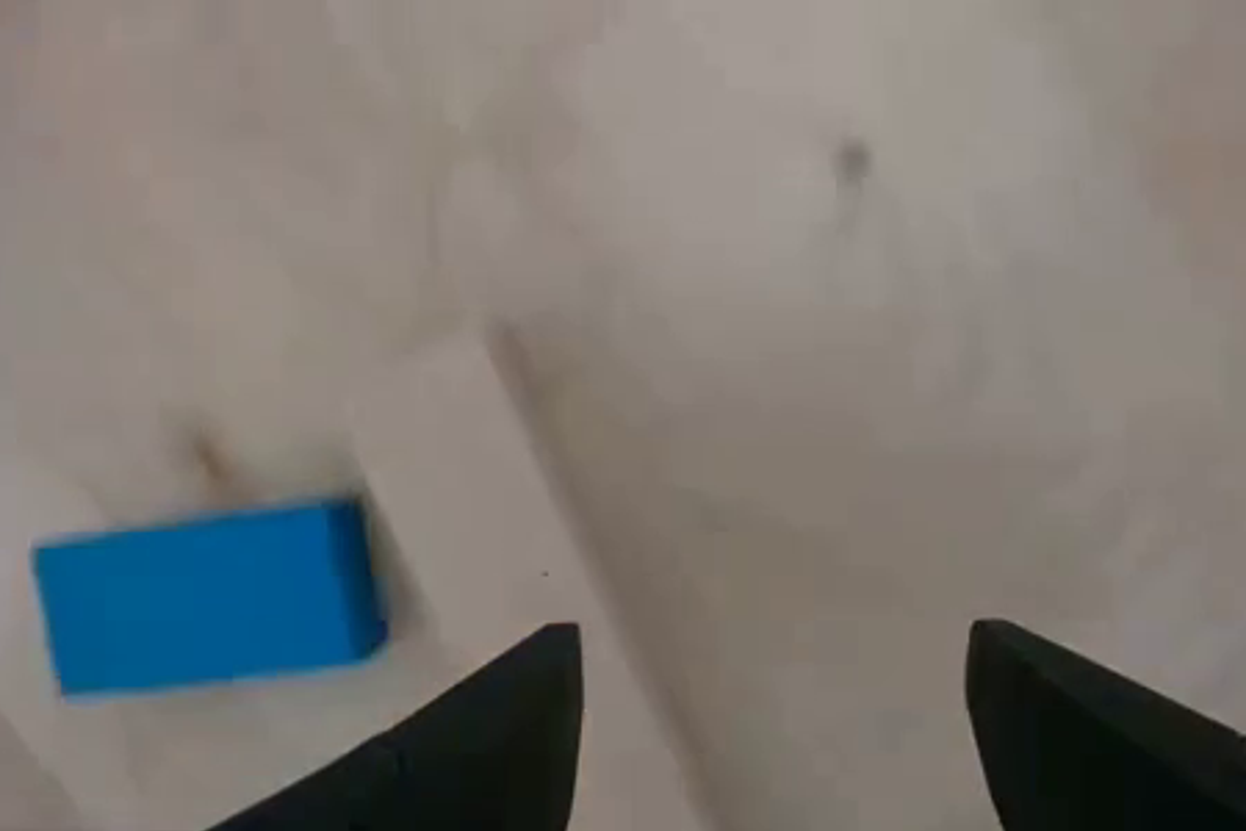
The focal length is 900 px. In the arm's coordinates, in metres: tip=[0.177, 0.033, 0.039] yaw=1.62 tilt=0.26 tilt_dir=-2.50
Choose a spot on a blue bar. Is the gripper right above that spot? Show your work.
Blue bar: at (214, 588)
Where the gripper would land: (784, 571)
Error right in the picture ~ -0.099 m
Error up in the picture ~ -0.003 m
Picture right, in the arm's axes = (cos(yaw), sin(yaw)) = (cos(1.62), sin(1.62)) = (-0.049, 0.999)
Picture up, in the arm's axes = (-sin(yaw), cos(yaw)) = (-0.999, -0.049)
Move = error right * picture right + error up * picture up = -0.099 * (-0.049, 0.999) + (-0.003) * (-0.999, -0.049) = (0.008, -0.099) m
New position = tip + move = (0.177, 0.033) + (0.008, -0.099) = (0.185, -0.066) m
Distance to move = sqrt(0.008**2 + (-0.099)**2) = 0.099 m
Lined up (within 0.02 m)? 0.099 >= 0.02, so no
